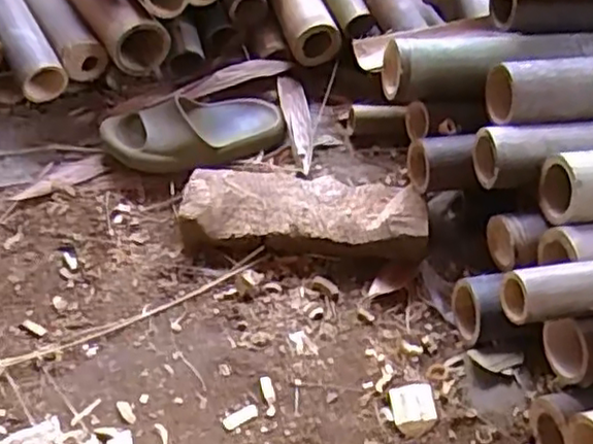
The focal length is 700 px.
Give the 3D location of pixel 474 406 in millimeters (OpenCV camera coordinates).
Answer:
(182, 188, 716)

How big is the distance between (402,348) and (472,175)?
0.221 m

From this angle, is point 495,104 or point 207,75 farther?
point 207,75

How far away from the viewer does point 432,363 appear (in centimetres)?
76.4

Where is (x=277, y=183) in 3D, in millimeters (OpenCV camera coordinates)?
(-23, -47, 873)

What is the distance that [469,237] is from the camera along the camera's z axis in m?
0.868

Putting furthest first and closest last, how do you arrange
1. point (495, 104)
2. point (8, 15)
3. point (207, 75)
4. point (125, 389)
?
1. point (207, 75)
2. point (8, 15)
3. point (495, 104)
4. point (125, 389)

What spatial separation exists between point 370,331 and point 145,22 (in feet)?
1.617

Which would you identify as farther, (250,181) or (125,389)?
(250,181)

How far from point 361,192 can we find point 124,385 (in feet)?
1.183

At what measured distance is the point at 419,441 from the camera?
696mm

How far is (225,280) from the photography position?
82.3cm

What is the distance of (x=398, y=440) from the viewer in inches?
27.47

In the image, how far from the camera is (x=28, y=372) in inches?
28.87

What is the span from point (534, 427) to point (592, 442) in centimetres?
11.2

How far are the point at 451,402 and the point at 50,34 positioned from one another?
67.6cm

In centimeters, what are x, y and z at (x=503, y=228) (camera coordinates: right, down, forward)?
(22.6, 0.7, 76.5)

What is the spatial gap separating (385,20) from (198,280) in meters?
0.462

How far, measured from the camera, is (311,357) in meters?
0.760

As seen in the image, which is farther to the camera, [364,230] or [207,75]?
[207,75]

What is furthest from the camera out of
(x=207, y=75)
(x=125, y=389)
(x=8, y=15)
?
(x=207, y=75)

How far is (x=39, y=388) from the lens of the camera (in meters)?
0.723

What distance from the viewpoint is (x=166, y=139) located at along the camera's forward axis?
917 mm
